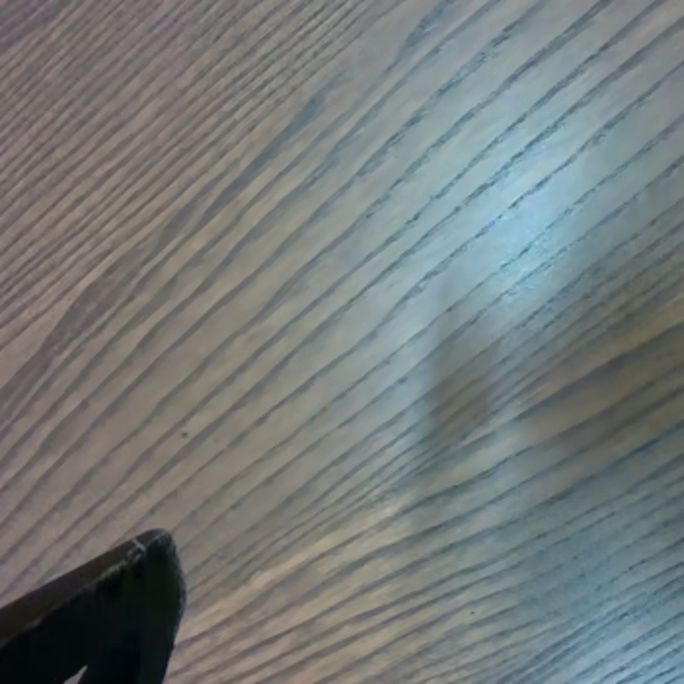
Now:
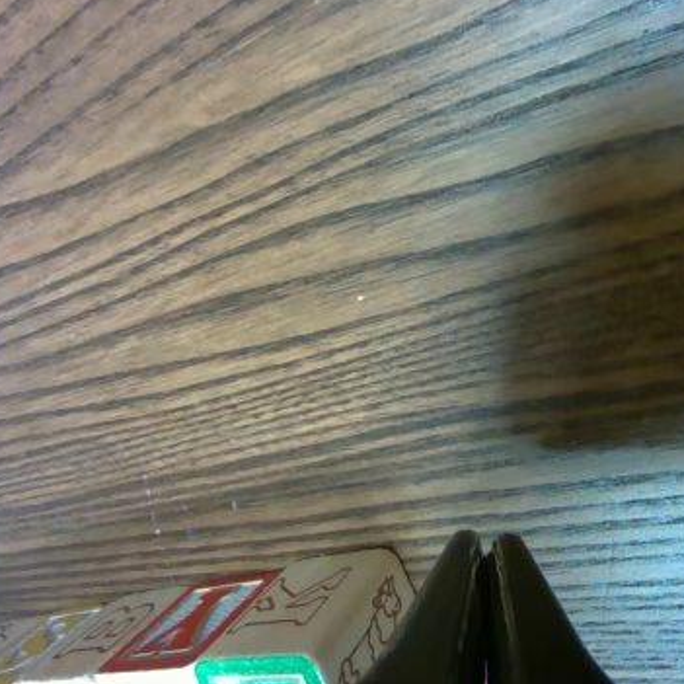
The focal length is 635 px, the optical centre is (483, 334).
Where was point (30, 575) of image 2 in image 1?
out of view
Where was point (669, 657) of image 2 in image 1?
out of view
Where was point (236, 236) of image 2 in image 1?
out of view
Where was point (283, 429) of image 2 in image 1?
out of view
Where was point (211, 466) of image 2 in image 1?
out of view
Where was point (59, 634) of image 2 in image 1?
out of view
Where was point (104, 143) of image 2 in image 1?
out of view
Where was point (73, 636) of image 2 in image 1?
out of view
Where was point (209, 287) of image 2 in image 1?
out of view
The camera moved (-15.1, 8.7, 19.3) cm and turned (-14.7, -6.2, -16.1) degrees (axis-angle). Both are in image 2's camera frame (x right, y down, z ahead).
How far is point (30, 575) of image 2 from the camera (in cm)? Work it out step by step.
In image 1: out of view, so can't triangulate
Depth ≈ 17.9 cm
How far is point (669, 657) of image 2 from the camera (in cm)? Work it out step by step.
In image 1: out of view, so can't triangulate
Depth ≈ 11.7 cm
